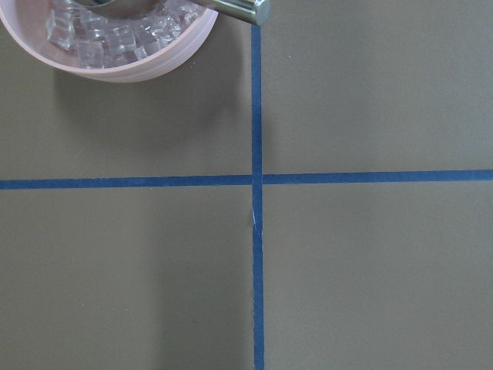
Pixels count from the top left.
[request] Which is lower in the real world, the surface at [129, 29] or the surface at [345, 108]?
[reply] the surface at [345, 108]
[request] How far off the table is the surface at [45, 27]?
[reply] 5.4 centimeters
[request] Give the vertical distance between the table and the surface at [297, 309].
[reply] 0.0 centimeters
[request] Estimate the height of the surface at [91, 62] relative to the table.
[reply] 4.9 centimeters
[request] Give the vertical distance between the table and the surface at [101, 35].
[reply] 4.6 centimeters
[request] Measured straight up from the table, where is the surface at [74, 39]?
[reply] 4.6 centimeters
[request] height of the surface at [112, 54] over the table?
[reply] 4.9 centimeters
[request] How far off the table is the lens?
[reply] 35.4 centimeters
